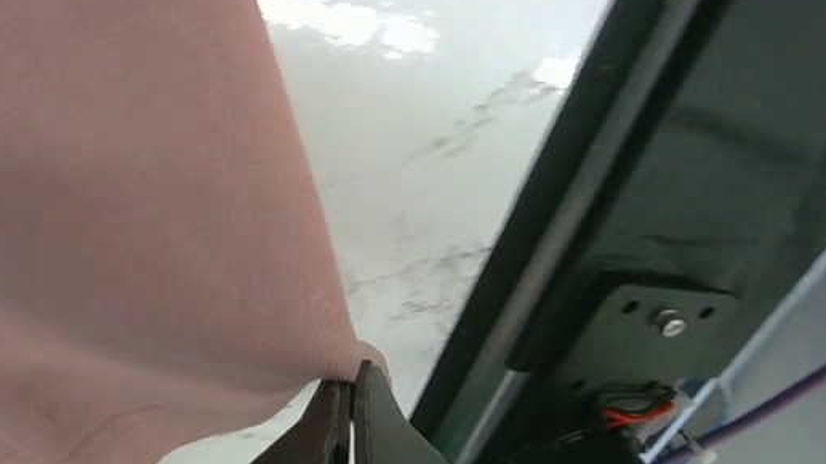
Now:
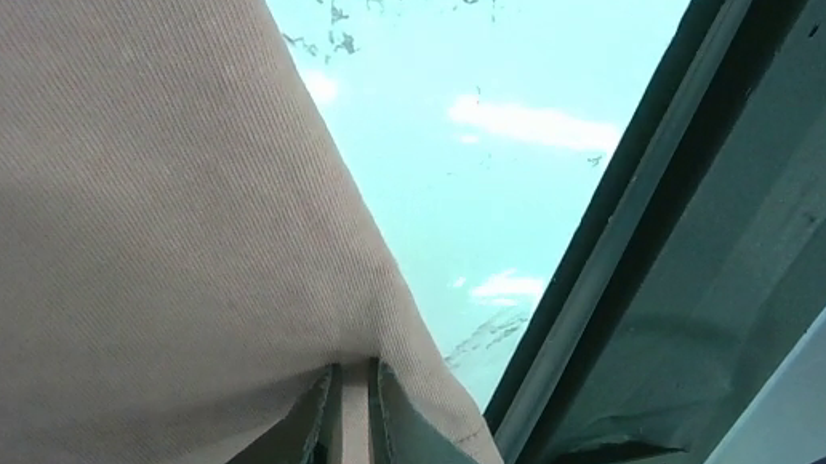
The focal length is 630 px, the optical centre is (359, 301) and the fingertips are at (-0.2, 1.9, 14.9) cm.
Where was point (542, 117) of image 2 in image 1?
out of view
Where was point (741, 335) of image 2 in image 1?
[808, 154]
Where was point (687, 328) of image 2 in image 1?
[743, 137]
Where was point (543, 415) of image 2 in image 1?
[583, 224]
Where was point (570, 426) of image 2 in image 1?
[610, 237]
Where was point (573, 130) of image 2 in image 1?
out of view
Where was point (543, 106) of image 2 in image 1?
out of view
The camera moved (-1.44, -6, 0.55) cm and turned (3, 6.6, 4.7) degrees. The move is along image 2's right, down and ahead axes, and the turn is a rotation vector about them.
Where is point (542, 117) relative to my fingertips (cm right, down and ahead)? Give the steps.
Same point in image 1: out of view, so can't triangulate
Estimated depth ≈ 13.6 cm
Right of the camera = (x − centre x) × depth / focal length = (542 − 359) × 13.6 / 630 = 4.0 cm
Down from the camera = (y − centre y) × depth / focal length = (117 − 301) × 13.6 / 630 = -4.0 cm
Offset = (right, down, depth) − fingertips = (4.0, -4.0, 13.6) − (-0.2, 1.9, 14.9) = (4.2, -5.9, -1.3) cm
Is that point where the fingertips would close? no
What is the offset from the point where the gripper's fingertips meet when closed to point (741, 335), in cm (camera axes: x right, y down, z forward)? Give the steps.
Same point in image 1: (808, 154)
Lens distortion: small
Without the rotation = (808, 154) rotated by (-3, -6.6, -4.7) degrees = (691, 167)
Parallax in y = 167 − 335 = -168 px
Pixels from centre = 167 − 301 = -134 px
Depth = (focal length × move down − pixels from centre × move ahead) / parallax = (630 × (-6) − (-134) × 0.55) / (-168) = (-3780 − (-73.7)) / (-168) = -3706.3 / (-168) = 22.1 cm
Right of the camera ≈ 13.6 cm
Down from the camera ≈ 1.2 cm
Offset = (right, down, depth) − fingertips = (13.6, 1.2, 22.1) − (-0.2, 1.9, 14.9) = (13.8, -0.7, 7.2) cm
Is that point where the fingertips would close? no
